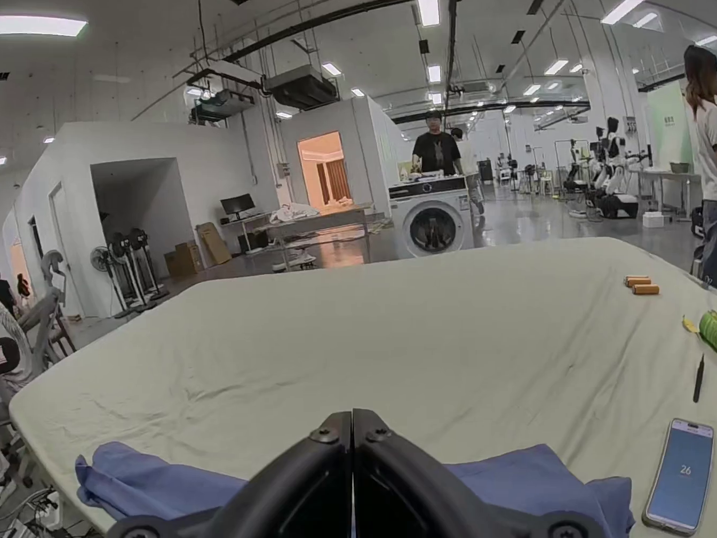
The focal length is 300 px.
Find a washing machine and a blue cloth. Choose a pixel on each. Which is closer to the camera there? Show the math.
Washing machine: at (432, 218), depth ≈ 225.2 cm
Blue cloth: at (126, 482), depth ≈ 28.5 cm
Compare the depths: 28.5 < 225.2
Answer: blue cloth
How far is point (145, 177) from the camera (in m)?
5.262
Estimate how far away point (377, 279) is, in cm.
101.1
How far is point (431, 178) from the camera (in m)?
2.134
